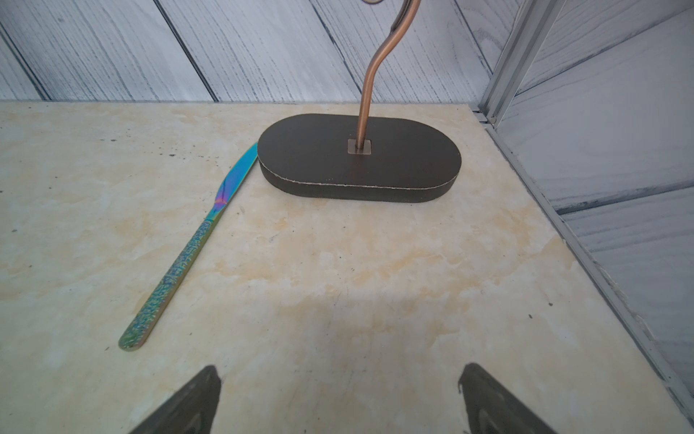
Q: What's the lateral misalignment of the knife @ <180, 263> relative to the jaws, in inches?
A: Left 4.8 inches.
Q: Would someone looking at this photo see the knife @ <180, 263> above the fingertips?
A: Yes.
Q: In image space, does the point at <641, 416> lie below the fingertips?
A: Yes.
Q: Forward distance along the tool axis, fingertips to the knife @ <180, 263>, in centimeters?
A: 9.0 centimeters.
